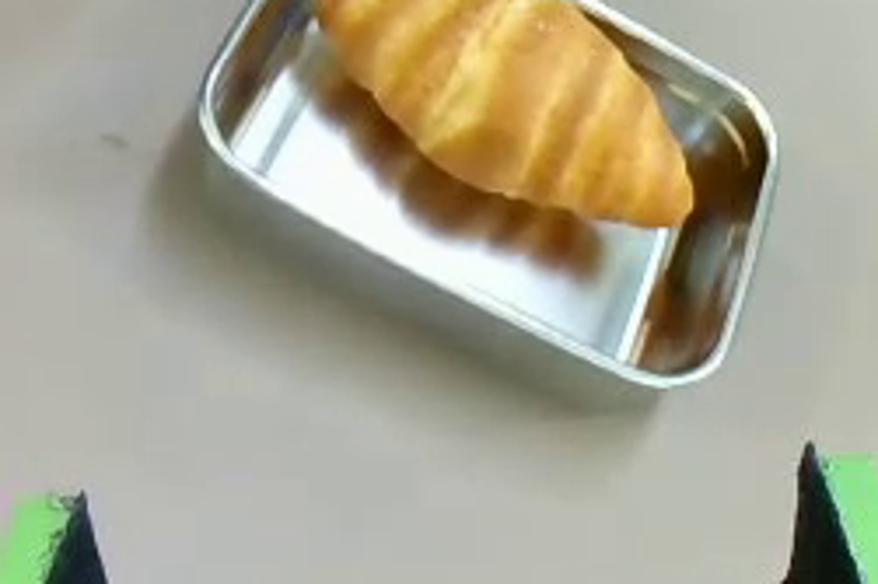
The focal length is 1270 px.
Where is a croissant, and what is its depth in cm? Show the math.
Pixel: (508, 89)
Edges: (333, 43), (665, 126)
Span in the image = √((665 − 333)² + (126 − 43)²) = 342 px
Physical span ≈ 11.8 cm
Depth = focal length × physical span ÷ span in the image = 1270 × 11.8 ÷ 342 = 43.8 cm
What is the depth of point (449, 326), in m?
0.420
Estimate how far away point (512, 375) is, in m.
0.425
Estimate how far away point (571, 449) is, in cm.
41.8
